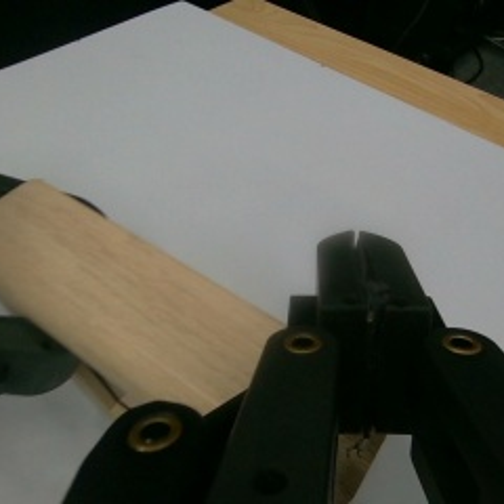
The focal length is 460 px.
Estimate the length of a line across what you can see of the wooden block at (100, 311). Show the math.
Physical span ≈ 3.1 cm
Edges: (76, 353), (142, 241)
Apparent span = √((142 − 76)² + (353 − 241)²) = 130 px
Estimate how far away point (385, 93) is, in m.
0.423
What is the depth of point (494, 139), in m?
0.384
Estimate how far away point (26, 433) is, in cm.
20.3
